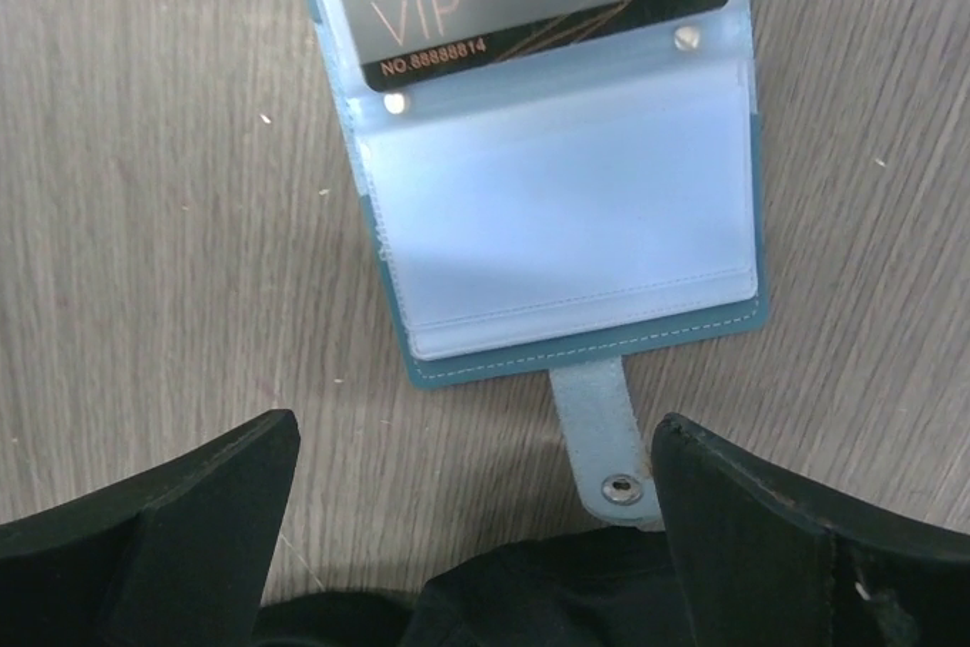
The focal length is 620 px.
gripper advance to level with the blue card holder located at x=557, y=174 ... 50 millimetres.
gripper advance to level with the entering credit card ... 64 millimetres.
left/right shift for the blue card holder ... 22 millimetres right.
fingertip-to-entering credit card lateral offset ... 10 millimetres left.
